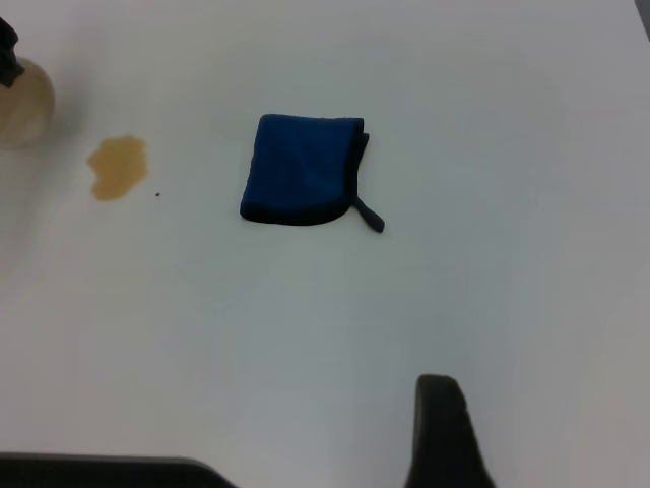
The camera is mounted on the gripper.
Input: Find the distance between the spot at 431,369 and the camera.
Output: around 489 millimeters
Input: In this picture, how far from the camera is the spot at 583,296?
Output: around 517 millimeters
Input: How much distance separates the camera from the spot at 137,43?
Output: around 704 millimeters
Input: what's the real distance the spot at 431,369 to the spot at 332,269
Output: around 120 millimeters
